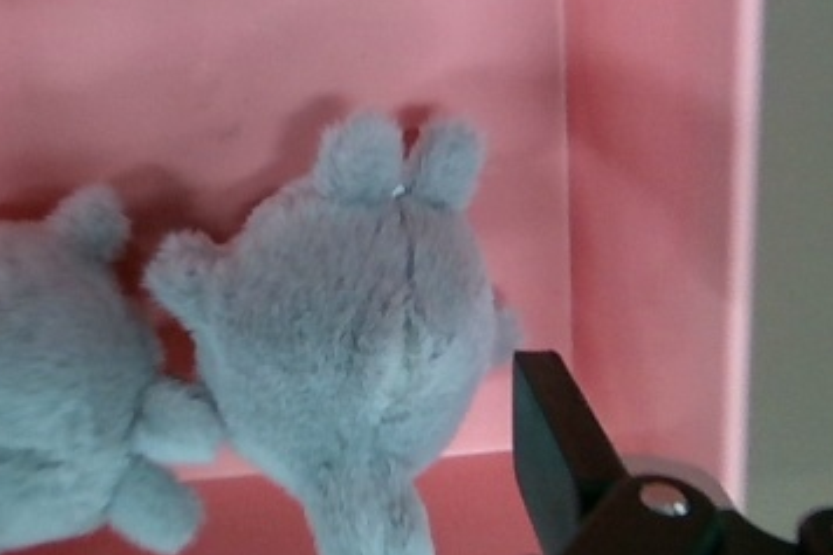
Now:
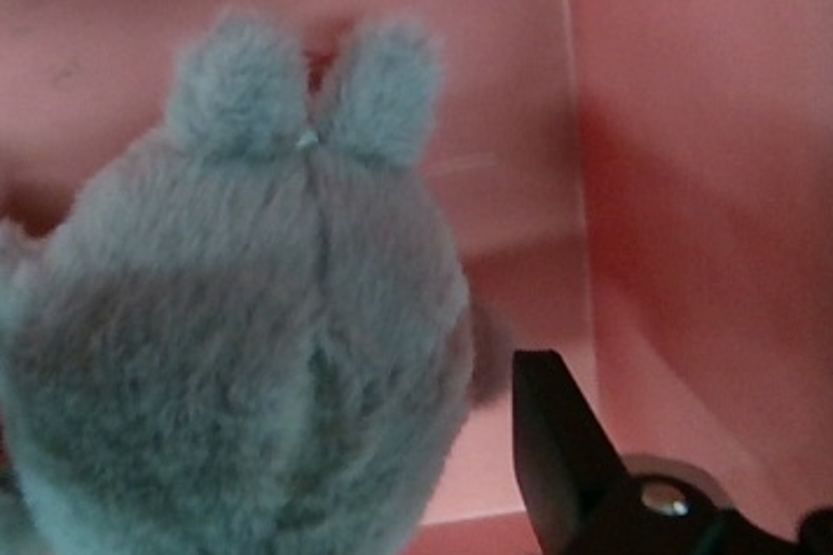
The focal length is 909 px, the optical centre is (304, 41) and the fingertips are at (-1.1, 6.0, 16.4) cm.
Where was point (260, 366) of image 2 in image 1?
[376, 327]
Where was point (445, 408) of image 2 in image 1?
[477, 361]
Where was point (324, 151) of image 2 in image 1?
[409, 198]
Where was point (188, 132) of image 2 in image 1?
[330, 185]
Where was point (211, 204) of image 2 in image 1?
[345, 230]
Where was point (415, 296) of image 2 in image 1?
[462, 291]
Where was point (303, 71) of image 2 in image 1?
[401, 150]
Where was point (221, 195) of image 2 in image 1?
[351, 225]
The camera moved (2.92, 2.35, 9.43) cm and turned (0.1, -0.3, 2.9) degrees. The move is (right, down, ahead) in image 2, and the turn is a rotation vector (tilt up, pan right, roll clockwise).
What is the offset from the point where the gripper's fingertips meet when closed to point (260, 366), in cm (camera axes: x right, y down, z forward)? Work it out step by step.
Same point in image 1: (376, 327)
Lens distortion: small
Without the rotation = (376, 327) rotated by (-0.1, 0.3, -2.9) degrees = (395, 325)
Shift in x = 395 - 260 = 135 px
Pixels from centre = 395 - 304 = 91 px
Depth = (focal length * move right - pixels from centre * move ahead) / shift = (909 * 2.92 - 91 * 9.43) / 135 = (2654.28 - 858.13) / 135 = 1796.15 / 135 = 13.3 cm
Right of the camera = (x - centre x) * depth / focal length = (260 - 304) * 13.3 / 909 = -0.6 cm
Down from the camera = (y - centre y) * depth / focal length = (366 - 41) * 13.3 / 909 = 4.8 cm
From the fingertips = (right, down, depth) - fingertips = (-0.6, 4.8, 13.3) - (-1.1, 6.0, 16.4) = (0.5, -1.2, -3.1) cm
Between the fingers? maybe
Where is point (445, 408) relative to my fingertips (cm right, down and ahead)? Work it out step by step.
Same point in image 1: (477, 361)
Lens distortion: small
Without the rotation = (477, 361) rotated by (-0.1, 0.3, -2.9) degrees = (498, 354)
Shift in y = 354 - 408 = -54 px
Pixels from centre = 354 - 41 = 313 px
Depth = (focal length * move down - pixels from centre * move ahead) / shift = (909 * 2.35 - 313 * 9.43) / (-54) = (2136.15 - 2951.59) / (-54) = -815.44 / (-54) = 15.1 cm
Right of the camera = (x - centre x) * depth / focal length = (445 - 304) * 15.1 / 909 = 2.3 cm
Down from the camera = (y - centre y) * depth / focal length = (408 - 41) * 15.1 / 909 = 6.1 cm
From the fingertips = (right, down, depth) - fingertips = (2.3, 6.1, 15.1) - (-1.1, 6.0, 16.4) = (3.4, 0.1, -1.3) cm
Between the fingers? maybe
